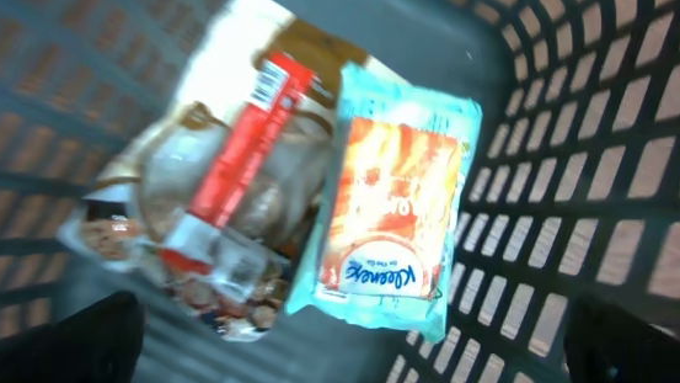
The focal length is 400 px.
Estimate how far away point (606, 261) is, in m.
0.156
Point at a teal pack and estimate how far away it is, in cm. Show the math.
Position in the image: (384, 101)
Edges: (364, 325), (410, 85)
Span in pixels = sqrt((410 - 364)^2 + (325 - 85)^2) = 244 px
Actual span: about 12.5 cm
Distance from the camera = focal length * actual span / span in pixels = 400 * 12.5 / 244 = 20.5 cm
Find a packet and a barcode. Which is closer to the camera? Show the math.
Packet: at (373, 276), depth: about 17.2 cm
Barcode: at (271, 79), depth: about 27.3 cm
Depths: 17.2 < 27.3
Closer to the camera: packet
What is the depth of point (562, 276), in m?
0.176
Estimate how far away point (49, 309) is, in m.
0.262
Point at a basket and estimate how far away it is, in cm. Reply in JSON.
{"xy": [583, 36], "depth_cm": 24.4}
